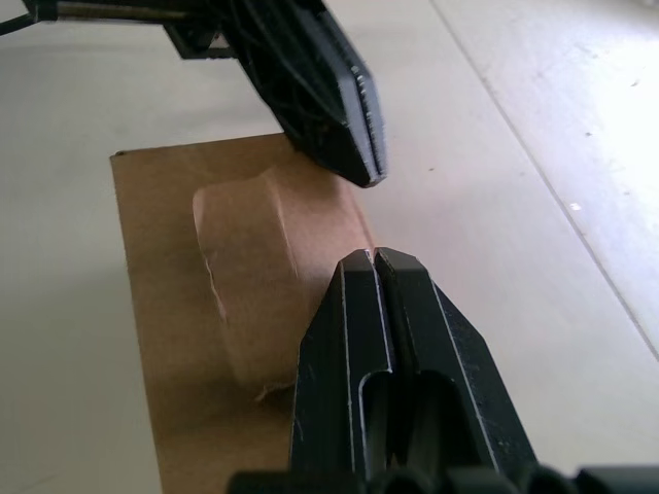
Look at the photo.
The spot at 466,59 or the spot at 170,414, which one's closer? The spot at 170,414, by the look of it.
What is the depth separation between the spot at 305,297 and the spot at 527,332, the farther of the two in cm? Around 8.4 centimeters, I think.
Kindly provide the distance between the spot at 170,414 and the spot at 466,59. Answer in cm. roughly 27.2 centimeters
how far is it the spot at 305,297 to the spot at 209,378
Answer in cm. They're about 2.8 centimeters apart.
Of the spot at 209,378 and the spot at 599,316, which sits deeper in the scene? The spot at 599,316, it's more distant.
